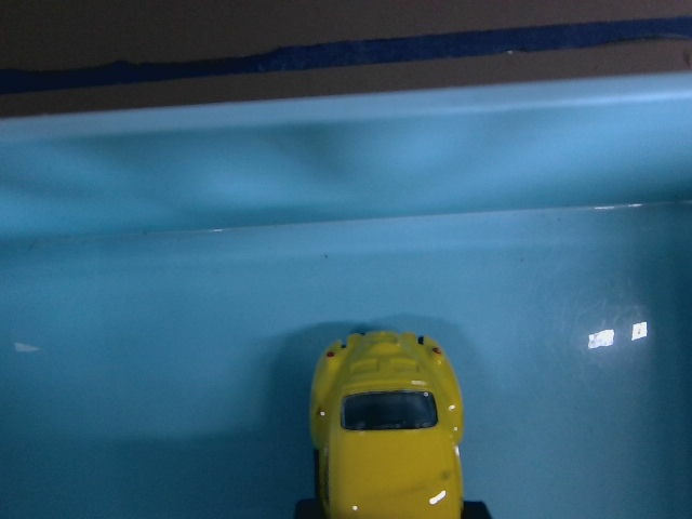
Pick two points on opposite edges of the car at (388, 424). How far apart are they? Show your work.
True size ≈ 4.3 cm
Edges: (310, 424), (463, 424)
Apparent size = 463 − 310 = 153 px
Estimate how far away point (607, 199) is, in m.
0.17
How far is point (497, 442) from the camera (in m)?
0.18
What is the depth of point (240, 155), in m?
0.11
